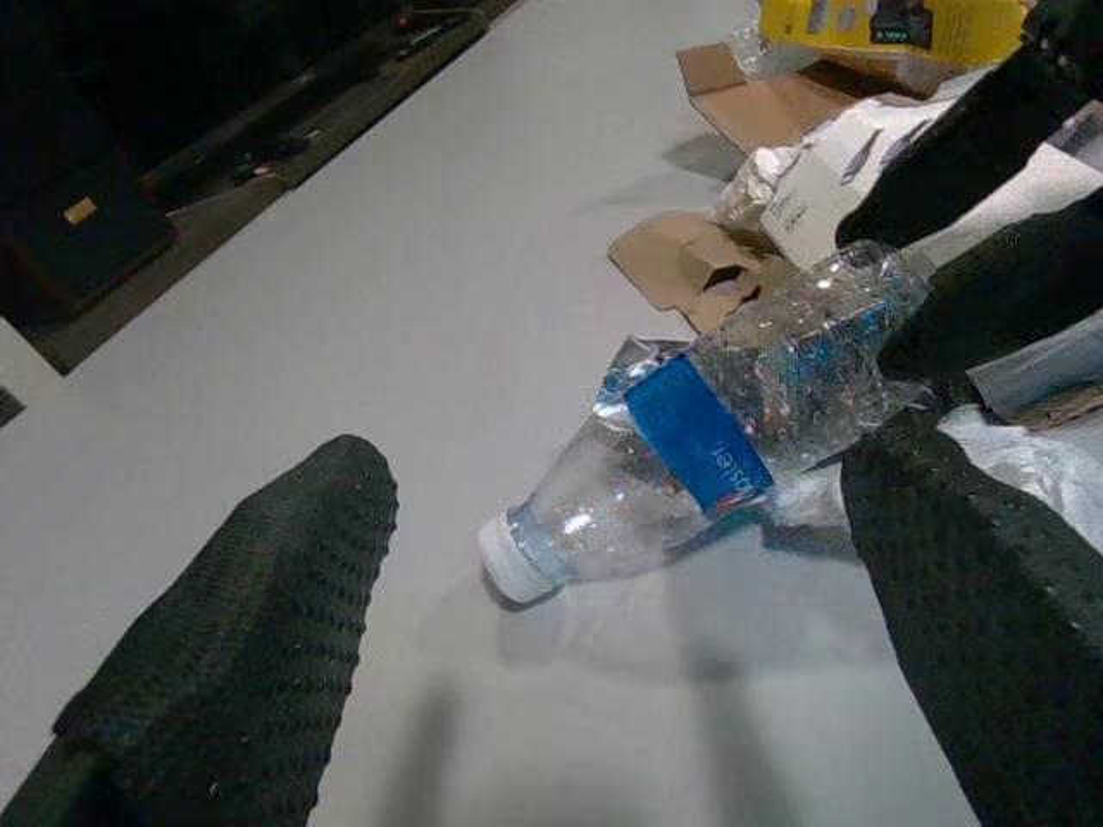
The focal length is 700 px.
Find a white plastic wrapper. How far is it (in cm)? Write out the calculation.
Location: (745, 198)
Endpoints: (730, 231), (772, 148)
Span in pixels = √((772 − 730)² + (231 − 148)²) = 93 px
Real span ≈ 4.3 cm
Depth = focal length × real span ÷ span in pixels = 700 × 4.3 ÷ 93 = 32.4 cm
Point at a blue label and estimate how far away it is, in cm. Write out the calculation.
Location: (702, 443)
Endpoints: (648, 376), (747, 500)
Span in pixels = √((747 − 648)² + (500 − 376)²) = 159 px
Real span ≈ 4.5 cm
Depth = focal length × real span ÷ span in pixels = 700 × 4.5 ÷ 159 = 19.8 cm
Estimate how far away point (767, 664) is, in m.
0.193
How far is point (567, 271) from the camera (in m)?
0.400
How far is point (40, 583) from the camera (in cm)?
33.5
